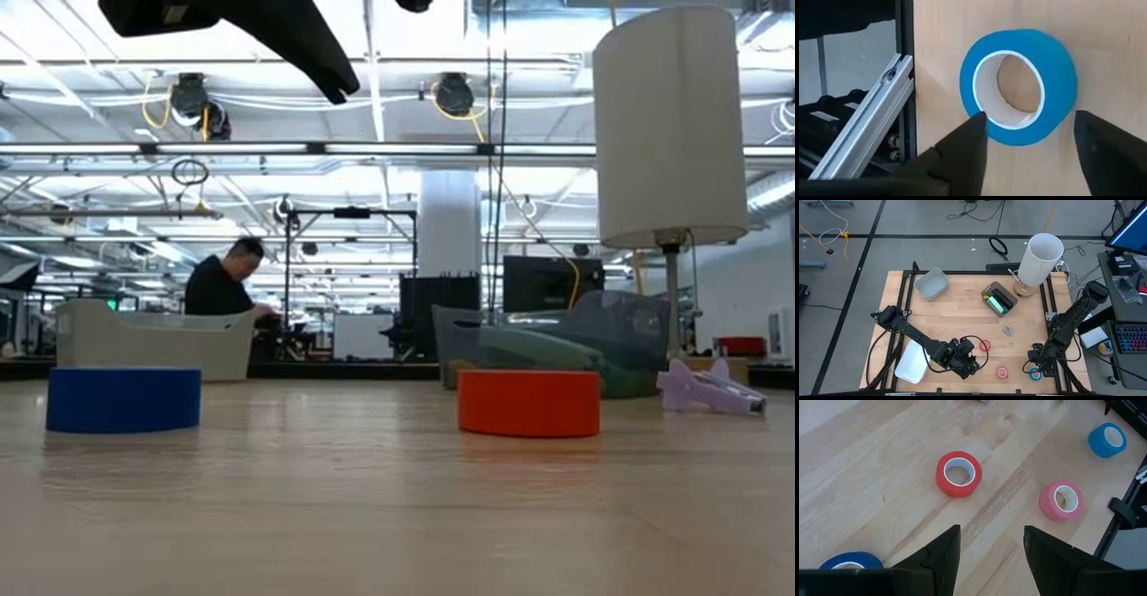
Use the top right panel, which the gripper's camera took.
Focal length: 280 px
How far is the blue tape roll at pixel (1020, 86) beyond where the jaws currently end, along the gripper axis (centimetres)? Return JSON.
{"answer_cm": 5.9}
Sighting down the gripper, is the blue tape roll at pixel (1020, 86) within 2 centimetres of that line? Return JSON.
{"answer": true}
